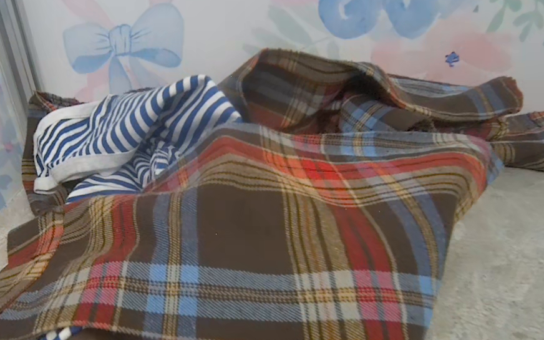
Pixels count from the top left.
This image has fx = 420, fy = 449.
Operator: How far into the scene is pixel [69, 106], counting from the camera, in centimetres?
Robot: About 39.6 centimetres from the camera.
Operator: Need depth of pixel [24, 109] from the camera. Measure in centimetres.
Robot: 44.9 centimetres, roughly.
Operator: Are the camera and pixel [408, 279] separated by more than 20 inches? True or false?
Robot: false
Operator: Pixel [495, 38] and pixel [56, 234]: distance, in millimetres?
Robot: About 425 millimetres apart.
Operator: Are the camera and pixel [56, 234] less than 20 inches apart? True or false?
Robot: true
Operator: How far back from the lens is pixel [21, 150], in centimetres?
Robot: 46.1 centimetres or so.
